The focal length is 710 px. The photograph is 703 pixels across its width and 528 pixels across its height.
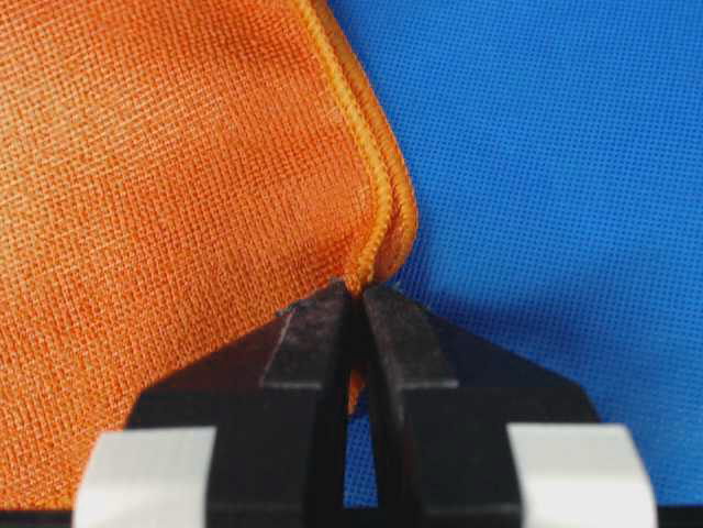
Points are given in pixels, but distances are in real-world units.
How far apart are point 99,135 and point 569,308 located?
0.379 feet

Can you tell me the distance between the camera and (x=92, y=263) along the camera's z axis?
6.60 inches

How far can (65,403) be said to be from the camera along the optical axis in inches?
6.53

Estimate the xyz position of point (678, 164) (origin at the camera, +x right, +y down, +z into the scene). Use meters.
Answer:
(0.074, -0.024, 0.159)

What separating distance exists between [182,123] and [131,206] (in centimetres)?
2.3

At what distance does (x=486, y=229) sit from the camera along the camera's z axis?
15.9 centimetres

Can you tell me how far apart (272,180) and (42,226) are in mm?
55

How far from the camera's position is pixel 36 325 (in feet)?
0.545

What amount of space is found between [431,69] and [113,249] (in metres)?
0.085

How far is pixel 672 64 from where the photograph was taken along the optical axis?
16.2 centimetres

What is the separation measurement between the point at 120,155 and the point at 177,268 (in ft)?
0.100

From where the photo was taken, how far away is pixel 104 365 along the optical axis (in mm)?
167

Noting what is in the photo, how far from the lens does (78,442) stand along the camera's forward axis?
166 mm

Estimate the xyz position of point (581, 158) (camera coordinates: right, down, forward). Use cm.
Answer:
(5.2, -2.6, 16.0)

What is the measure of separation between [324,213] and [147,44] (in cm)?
5.9

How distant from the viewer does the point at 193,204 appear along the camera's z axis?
170 mm

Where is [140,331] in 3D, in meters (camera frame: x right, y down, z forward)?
(-0.049, 0.013, 0.168)

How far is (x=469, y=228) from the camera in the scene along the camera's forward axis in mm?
159
